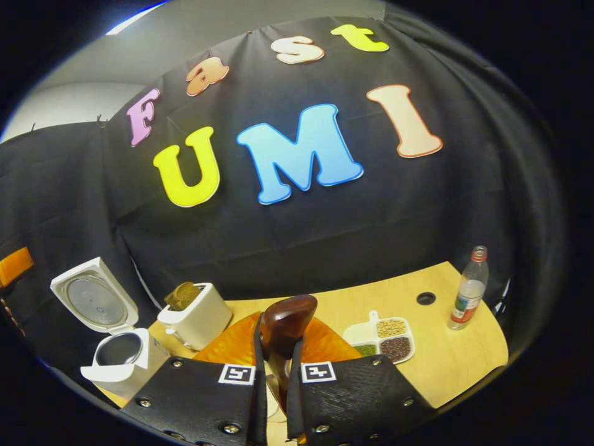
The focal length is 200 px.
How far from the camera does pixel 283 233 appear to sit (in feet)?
2.160

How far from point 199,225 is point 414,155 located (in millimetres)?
811

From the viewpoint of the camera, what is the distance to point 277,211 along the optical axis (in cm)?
64.4

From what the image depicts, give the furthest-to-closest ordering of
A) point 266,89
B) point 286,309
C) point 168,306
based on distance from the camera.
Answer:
point 266,89 → point 168,306 → point 286,309

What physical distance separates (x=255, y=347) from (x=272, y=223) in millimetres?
579

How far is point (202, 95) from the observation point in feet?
1.889

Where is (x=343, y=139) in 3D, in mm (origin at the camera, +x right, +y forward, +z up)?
(149, 553, 288)

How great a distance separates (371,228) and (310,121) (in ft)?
1.405

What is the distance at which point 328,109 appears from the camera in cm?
53.7

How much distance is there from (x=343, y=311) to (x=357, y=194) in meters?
0.388

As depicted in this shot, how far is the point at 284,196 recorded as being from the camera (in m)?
0.629

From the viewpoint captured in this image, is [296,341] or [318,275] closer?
[296,341]

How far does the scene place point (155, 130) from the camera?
2.074 feet

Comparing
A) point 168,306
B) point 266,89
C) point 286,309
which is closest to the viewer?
point 286,309

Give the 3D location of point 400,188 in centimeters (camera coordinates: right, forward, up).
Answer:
(32.3, 55.0, 12.2)

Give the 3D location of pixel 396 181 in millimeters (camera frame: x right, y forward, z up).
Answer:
(311, 549, 145)

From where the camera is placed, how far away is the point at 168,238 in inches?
29.04

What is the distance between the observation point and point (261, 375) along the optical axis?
6.2 centimetres

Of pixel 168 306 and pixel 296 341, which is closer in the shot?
pixel 296 341

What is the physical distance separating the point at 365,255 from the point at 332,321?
0.269m

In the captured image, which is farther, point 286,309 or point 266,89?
point 266,89

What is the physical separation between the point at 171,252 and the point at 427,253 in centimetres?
102.7

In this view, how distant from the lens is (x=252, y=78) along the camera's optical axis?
53.9 cm
